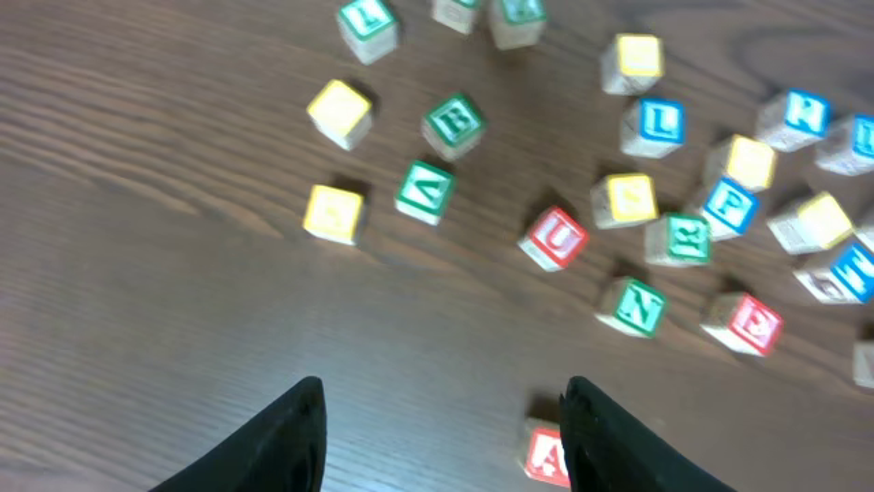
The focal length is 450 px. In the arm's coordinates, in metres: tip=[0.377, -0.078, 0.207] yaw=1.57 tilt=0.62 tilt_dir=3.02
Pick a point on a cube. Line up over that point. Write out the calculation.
Cube: pixel (553, 241)
Spot straight below the gripper: (411, 344)
Gap right in the image ≈ 0.091 m
Gap up in the image ≈ 0.069 m
Image right, in the arm's axes = (cos(yaw), sin(yaw)) = (cos(1.57), sin(1.57)) = (0.001, 1.000)
Image up, in the arm's axes = (-sin(yaw), cos(yaw)) = (-1.000, 0.001)
Move = gap right * image right + gap up * image up = 0.091 * (0.001, 1.000) + 0.069 * (-1.000, 0.001) = (-0.069, 0.091) m
New position = tip + move = (0.377, -0.078) + (-0.069, 0.091) = (0.308, 0.013) m
Distance to move = sqrt((-0.069)^2 + 0.091^2) = 0.114 m
Already lined up (within 0.02 m)? 0.114 >= 0.02, so no
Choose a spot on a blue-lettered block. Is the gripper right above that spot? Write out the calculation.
Blue-lettered block: pixel (653, 122)
Spot straight below the gripper: (411, 344)
Gap right in the image ≈ 0.164 m
Gap up in the image ≈ 0.154 m
Image right, in the arm's axes = (cos(yaw), sin(yaw)) = (cos(1.57), sin(1.57)) = (0.001, 1.000)
Image up, in the arm's axes = (-sin(yaw), cos(yaw)) = (-1.000, 0.001)
Move = gap right * image right + gap up * image up = 0.164 * (0.001, 1.000) + 0.154 * (-1.000, 0.001) = (-0.154, 0.164) m
New position = tip + move = (0.377, -0.078) + (-0.154, 0.164) = (0.223, 0.086) m
Distance to move = sqrt((-0.154)^2 + 0.164^2) = 0.225 m
Lined up (within 0.02 m)? 0.225 >= 0.02, so no
